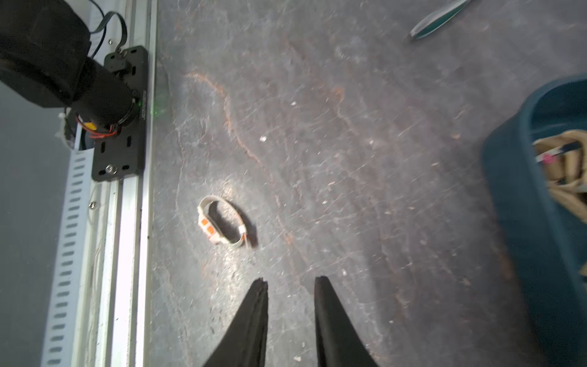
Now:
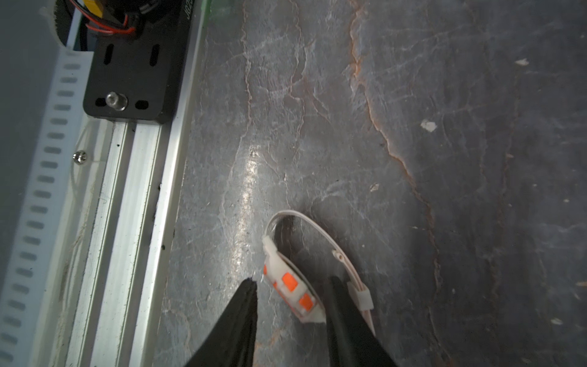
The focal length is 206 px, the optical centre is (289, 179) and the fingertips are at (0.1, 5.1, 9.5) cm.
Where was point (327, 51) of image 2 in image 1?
[215, 118]
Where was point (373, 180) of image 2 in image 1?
[244, 169]
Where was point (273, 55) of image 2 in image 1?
[190, 126]
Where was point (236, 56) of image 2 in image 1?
[172, 131]
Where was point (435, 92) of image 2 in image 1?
[263, 124]
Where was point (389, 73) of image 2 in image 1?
[243, 121]
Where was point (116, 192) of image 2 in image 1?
[116, 219]
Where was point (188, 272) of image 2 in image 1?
[163, 244]
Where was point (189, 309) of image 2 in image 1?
[167, 263]
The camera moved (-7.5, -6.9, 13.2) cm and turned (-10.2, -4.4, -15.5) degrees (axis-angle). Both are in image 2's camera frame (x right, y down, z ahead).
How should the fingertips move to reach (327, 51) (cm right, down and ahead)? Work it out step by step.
In image 1: (215, 118)
Lens distortion: small
With the camera's turn undone = (215, 118) rotated by (10.2, 4.4, 15.5) degrees = (252, 61)
Disparity in x = 252 - 327 = -75 px
Pixels from centre = 252 - 289 = -37 px
Depth = (focal length * move right - pixels from centre * move ahead) / disparity = (206 * (-7.5) - (-37) * 13.2) / (-75) = (-1545 - (-488.4)) / (-75) = -1056.6 / (-75) = 14.1 cm
Right of the camera ~ 2.6 cm
Down from the camera ~ -8.2 cm
Offset = (right, down, depth) - fingertips = (2.6, -8.2, 14.1) - (0.1, 5.1, 9.5) = (2.5, -13.3, 4.6) cm
Between the fingers? no
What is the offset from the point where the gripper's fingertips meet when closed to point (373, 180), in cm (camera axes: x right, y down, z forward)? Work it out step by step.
In image 1: (244, 169)
Lens distortion: small
With the camera's turn undone = (244, 169) rotated by (10.2, 4.4, 15.5) degrees = (268, 122)
Disparity in x = 268 - 373 = -105 px
Pixels from centre = 268 - 289 = -21 px
Depth = (focal length * move right - pixels from centre * move ahead) / disparity = (206 * (-7.5) - (-21) * 13.2) / (-105) = (-1545 - (-277.2)) / (-105) = -1267.8 / (-105) = 12.1 cm
Right of the camera = (x - centre x) * depth / focal length = (373 - 289) * 12.1 / 206 = 4.9 cm
Down from the camera = (y - centre y) * depth / focal length = (180 - 179) * 12.1 / 206 = 0.1 cm
Offset = (right, down, depth) - fingertips = (4.9, 0.1, 12.1) - (0.1, 5.1, 9.5) = (4.8, -5.0, 2.6) cm
Between the fingers? no
